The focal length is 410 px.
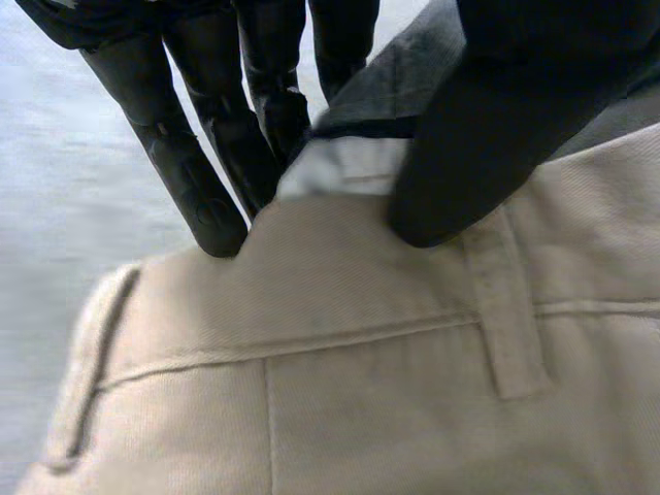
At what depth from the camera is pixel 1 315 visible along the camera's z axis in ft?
1.885

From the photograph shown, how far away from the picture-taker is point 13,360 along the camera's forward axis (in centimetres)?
56.0

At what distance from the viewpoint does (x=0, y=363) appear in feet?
1.835

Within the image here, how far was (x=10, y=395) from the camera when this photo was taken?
0.547 meters
